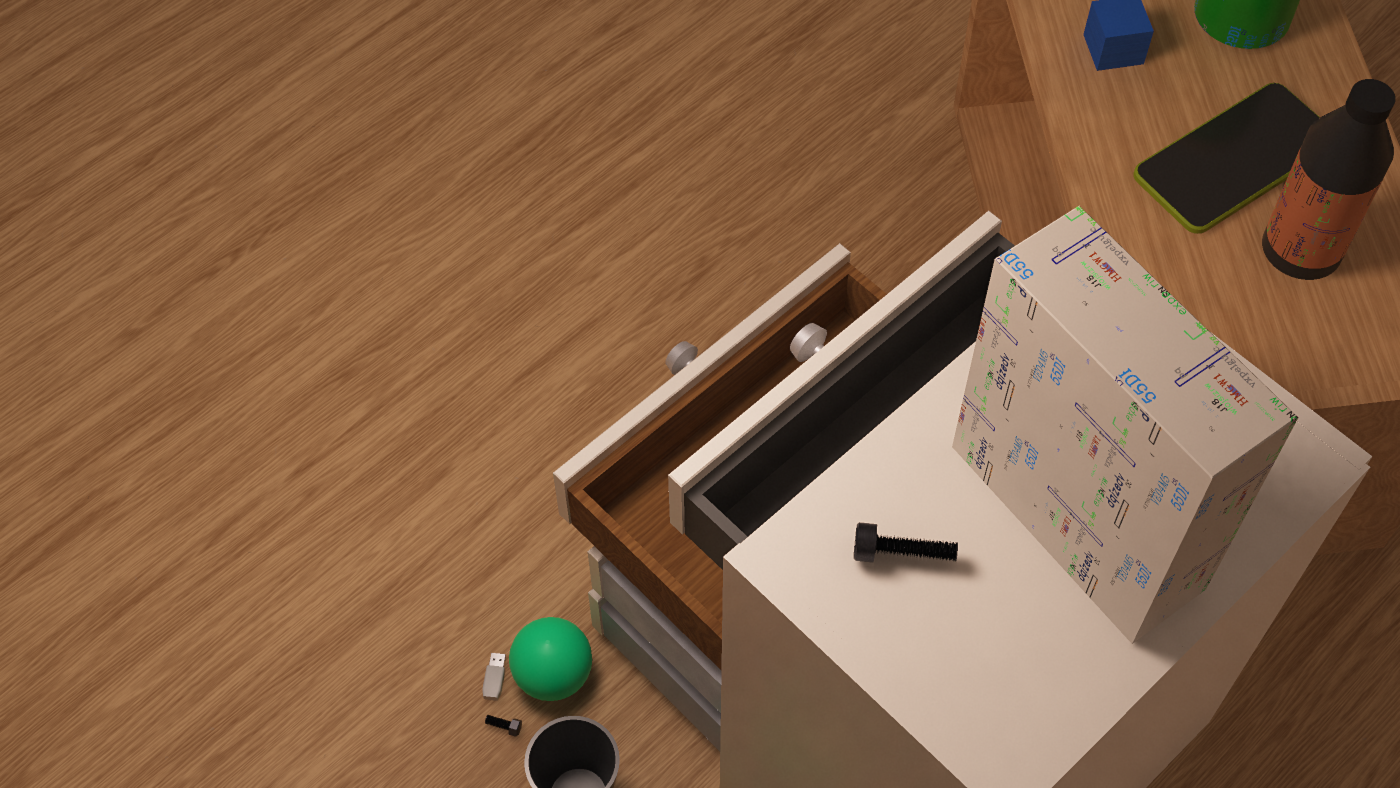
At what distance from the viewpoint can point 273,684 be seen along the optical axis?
4.969ft

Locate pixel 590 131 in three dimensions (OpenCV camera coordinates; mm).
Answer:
(-107, -256, 1811)

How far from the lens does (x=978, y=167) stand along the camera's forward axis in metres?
1.77

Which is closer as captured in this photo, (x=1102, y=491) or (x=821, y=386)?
(x=1102, y=491)

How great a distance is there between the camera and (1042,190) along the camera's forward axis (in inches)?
68.98

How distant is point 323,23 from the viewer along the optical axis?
188.5 cm

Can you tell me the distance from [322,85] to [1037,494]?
1026mm

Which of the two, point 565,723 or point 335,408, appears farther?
point 335,408

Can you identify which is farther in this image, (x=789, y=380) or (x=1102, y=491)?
(x=789, y=380)

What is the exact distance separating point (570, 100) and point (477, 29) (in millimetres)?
135

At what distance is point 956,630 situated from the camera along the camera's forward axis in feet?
3.53

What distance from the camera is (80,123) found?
5.968ft

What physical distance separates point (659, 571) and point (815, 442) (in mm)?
160

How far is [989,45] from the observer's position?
5.677ft

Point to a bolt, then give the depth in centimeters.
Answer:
[505, 724], 148.6 centimeters

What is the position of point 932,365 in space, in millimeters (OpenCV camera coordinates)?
(158, -19, 1263)

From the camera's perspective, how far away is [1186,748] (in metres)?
1.48

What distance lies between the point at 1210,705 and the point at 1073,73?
0.51 metres
